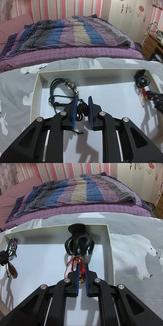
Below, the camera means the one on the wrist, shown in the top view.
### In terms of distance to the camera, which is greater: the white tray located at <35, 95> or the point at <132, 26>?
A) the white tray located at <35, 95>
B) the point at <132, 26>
B)

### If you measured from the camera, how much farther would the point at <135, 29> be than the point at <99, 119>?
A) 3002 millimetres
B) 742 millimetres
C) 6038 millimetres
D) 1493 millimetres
D)

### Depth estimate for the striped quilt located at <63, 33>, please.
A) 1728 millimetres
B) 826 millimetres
B)

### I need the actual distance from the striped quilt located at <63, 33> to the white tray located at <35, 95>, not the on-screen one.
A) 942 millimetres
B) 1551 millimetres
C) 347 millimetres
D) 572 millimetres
A)

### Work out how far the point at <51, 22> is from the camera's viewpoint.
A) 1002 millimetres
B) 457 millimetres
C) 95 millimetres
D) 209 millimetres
A)

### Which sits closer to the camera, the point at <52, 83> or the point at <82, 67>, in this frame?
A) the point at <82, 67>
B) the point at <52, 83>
B)

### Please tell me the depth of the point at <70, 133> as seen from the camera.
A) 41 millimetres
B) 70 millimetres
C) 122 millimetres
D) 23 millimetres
C)

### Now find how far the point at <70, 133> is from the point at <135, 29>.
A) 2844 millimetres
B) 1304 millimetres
A)

